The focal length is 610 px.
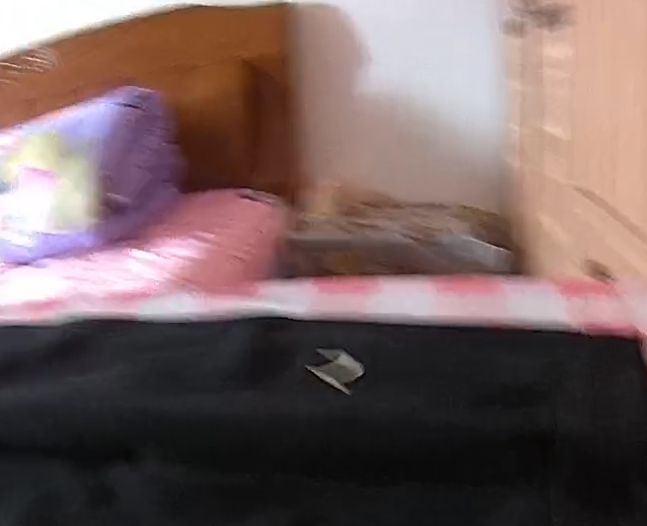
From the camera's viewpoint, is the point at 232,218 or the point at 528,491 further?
the point at 232,218

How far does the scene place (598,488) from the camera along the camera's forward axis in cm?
25.8

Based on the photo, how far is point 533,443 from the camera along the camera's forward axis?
291mm

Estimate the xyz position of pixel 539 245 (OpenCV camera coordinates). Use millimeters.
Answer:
(494, -57, 1361)

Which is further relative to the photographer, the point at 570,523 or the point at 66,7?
the point at 66,7

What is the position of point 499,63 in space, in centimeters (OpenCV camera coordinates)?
(51.8, -63.5, 175.8)

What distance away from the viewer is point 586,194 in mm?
993

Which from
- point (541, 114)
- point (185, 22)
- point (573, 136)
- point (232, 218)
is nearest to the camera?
point (573, 136)

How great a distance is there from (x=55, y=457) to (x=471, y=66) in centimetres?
172.2

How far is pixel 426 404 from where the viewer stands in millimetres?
318

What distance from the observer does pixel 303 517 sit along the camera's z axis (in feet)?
0.908

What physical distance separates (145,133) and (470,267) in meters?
0.903

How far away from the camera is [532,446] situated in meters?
0.290

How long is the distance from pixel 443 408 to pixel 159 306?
0.378 meters

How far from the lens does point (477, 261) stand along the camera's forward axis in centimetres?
151.8

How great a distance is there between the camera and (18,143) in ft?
4.466

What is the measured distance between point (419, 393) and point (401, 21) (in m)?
1.638

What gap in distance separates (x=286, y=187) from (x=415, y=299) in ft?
4.385

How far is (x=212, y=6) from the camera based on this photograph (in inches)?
69.37

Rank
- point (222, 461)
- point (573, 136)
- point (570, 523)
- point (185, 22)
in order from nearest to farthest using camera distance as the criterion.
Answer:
point (570, 523) < point (222, 461) < point (573, 136) < point (185, 22)

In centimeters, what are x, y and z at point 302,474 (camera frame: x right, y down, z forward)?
(-1.2, 11.0, 30.5)

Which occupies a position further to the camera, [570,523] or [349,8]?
[349,8]
